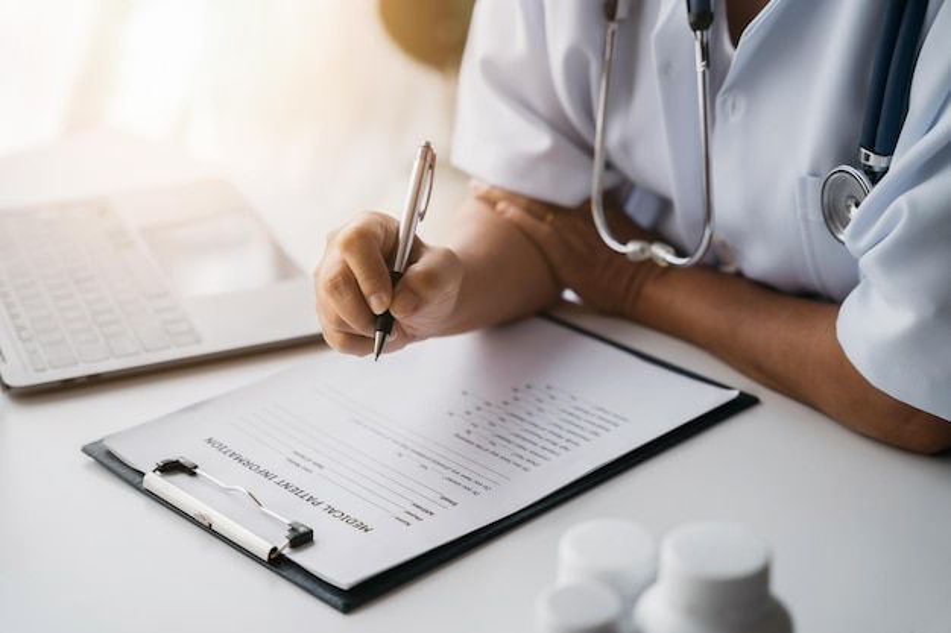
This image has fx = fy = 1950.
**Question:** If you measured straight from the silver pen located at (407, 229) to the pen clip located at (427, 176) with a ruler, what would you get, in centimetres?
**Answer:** 3.8 cm

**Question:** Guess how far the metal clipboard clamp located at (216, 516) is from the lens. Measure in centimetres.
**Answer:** 101.0 cm

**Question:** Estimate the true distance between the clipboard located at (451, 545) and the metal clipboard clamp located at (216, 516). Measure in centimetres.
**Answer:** 12.3 cm

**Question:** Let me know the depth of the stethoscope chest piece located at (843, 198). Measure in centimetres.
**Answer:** 111.3 cm

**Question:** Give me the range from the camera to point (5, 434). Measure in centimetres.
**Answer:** 111.7 cm

